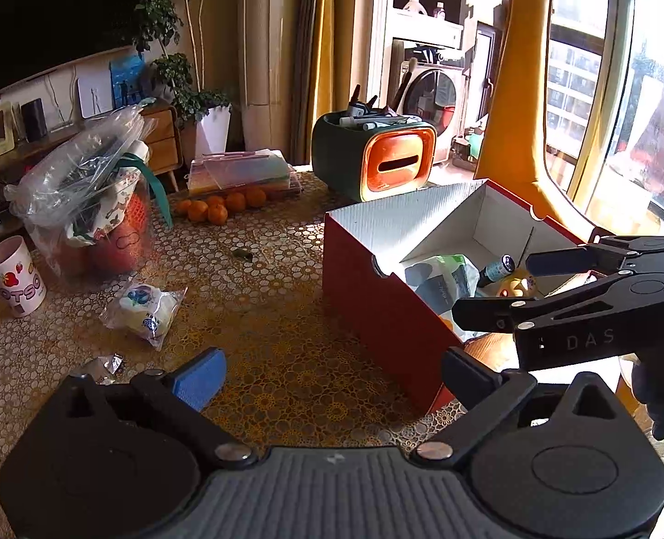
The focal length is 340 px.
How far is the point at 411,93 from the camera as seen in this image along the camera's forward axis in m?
1.699

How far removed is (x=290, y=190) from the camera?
0.616 m

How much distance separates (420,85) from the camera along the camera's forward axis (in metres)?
1.743

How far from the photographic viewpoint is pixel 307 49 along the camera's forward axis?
1410mm

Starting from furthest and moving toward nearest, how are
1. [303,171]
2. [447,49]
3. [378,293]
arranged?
[447,49], [303,171], [378,293]

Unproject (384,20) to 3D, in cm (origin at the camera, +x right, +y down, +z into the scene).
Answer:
(26.0, -123.7, 137.5)

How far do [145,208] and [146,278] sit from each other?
0.382ft

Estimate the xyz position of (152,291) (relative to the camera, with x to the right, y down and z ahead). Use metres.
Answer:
(-0.201, 0.025, 0.349)

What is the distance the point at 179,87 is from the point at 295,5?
0.721m

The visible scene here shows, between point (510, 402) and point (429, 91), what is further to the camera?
point (429, 91)

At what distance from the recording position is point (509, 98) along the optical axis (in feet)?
2.162

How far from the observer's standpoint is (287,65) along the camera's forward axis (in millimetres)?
1508

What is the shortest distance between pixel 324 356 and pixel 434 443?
295 millimetres

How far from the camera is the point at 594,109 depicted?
0.788m

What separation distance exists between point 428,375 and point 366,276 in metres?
0.109

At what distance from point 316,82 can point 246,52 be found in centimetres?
41.3

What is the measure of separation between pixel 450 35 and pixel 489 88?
28.74 inches

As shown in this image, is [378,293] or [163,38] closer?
[378,293]

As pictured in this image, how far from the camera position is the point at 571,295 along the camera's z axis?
128 millimetres

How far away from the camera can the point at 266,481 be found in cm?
5.2

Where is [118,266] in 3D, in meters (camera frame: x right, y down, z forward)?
(-0.301, -0.004, 0.419)

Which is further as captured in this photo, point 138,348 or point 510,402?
point 138,348

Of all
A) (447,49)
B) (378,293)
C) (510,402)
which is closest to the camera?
(510,402)
